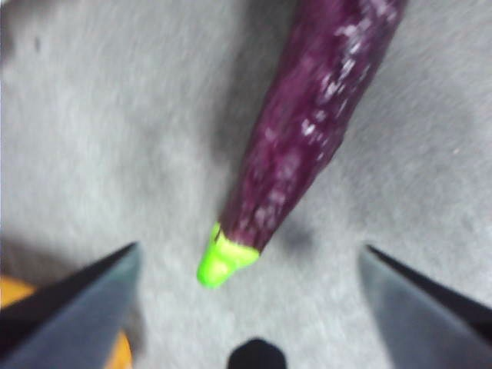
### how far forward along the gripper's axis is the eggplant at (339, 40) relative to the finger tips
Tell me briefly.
Looks like 1.2 cm.

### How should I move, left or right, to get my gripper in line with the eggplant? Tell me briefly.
Right.

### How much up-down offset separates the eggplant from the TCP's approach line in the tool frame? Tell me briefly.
Go 7.5 cm up.

